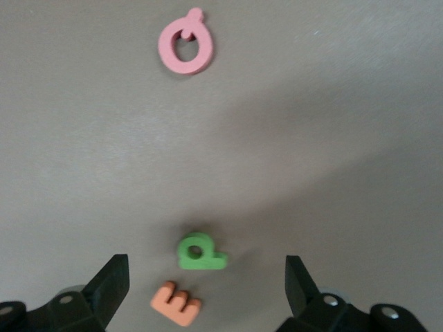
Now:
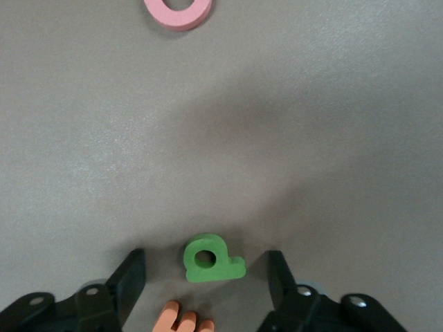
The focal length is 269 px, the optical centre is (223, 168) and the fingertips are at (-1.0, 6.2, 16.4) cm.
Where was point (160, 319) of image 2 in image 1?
[158, 294]
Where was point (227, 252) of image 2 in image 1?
[213, 248]
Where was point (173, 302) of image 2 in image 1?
[168, 282]
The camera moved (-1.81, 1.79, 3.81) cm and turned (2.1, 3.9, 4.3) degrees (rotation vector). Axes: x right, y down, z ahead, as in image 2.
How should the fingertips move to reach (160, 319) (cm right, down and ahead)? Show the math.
Match in image 1: (158, 294)
Lens distortion: small
Without the rotation = (158, 294) rotated by (-2.1, -3.9, -4.3) degrees = (147, 314)
Parallax in x = 147 - 160 = -13 px
Pixels from centre = 147 - 223 = -76 px
Depth = (focal length * move right - pixels from centre * move ahead) / parallax = (269 * (-1.81) - (-76) * 3.81) / (-13) = (-486.89 - (-289.56)) / (-13) = -197.33 / (-13) = 15.2 cm
Right of the camera = (x - centre x) * depth / focal length = (160 - 223) * 15.2 / 269 = -3.6 cm
Down from the camera = (y - centre y) * depth / focal length = (319 - 168) * 15.2 / 269 = 8.5 cm
Offset = (right, down, depth) - fingertips = (-3.6, 8.5, 15.2) - (-1.0, 6.2, 16.4) = (-2.6, 2.3, -1.2) cm
If I closed now, would that point be between the fingertips? no
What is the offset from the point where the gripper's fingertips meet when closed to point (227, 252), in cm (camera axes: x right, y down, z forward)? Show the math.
Match in image 1: (213, 248)
Lens distortion: small
Without the rotation = (213, 248) rotated by (-2.1, -3.9, -4.3) degrees = (201, 260)
Parallax in x = 201 - 227 = -26 px
Pixels from centre = 201 - 223 = -22 px
Depth = (focal length * move right - pixels from centre * move ahead) / parallax = (269 * (-1.81) - (-22) * 3.81) / (-26) = (-486.89 - (-83.82)) / (-26) = -403.07 / (-26) = 15.5 cm
Right of the camera = (x - centre x) * depth / focal length = (227 - 223) * 15.5 / 269 = 0.2 cm
Down from the camera = (y - centre y) * depth / focal length = (252 - 168) * 15.5 / 269 = 4.8 cm
Offset = (right, down, depth) - fingertips = (0.2, 4.8, 15.5) - (-1.0, 6.2, 16.4) = (1.2, -1.4, -0.9) cm
If I closed now, would that point be between the fingertips? maybe
